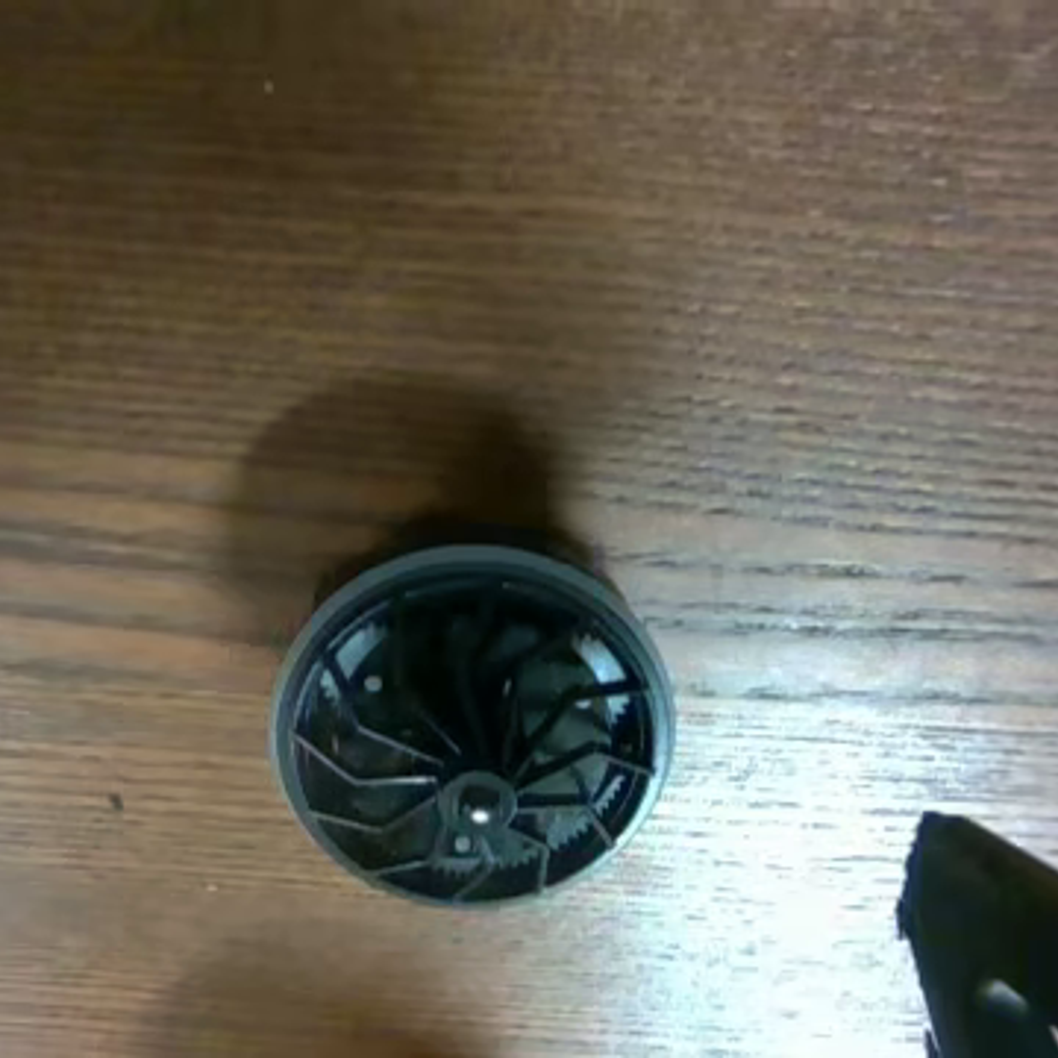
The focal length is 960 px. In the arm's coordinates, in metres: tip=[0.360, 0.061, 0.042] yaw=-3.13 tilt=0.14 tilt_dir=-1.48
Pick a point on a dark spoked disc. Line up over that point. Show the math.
Dark spoked disc: at (474, 730)
Going straight down, the gripper lands at: (399, 740)
Offset right in the picture ≈ 0.010 m
Offset up in the picture ≈ 0.002 m
Picture right, in the arm's axes = (cos(yaw), sin(yaw)) = (cos(-3.13), sin(-3.13)) = (-1.000, -0.012)
Picture up, in the arm's axes = (-sin(yaw), cos(yaw)) = (0.012, -1.000)
Move = offset right × picture right + offset up × picture up = 0.010 × (-1.000, -0.012) + 0.002 × (0.012, -1.000) = (-0.010, -0.002) m
Target = tip + move = (0.360, 0.061) + (-0.010, -0.002) = (0.350, 0.059) m
Length of the move = √((-0.010)² + (-0.002)²) = 0.010 m
Lined up before moving (within 0.02 m)? 0.010 < 0.02, so yes
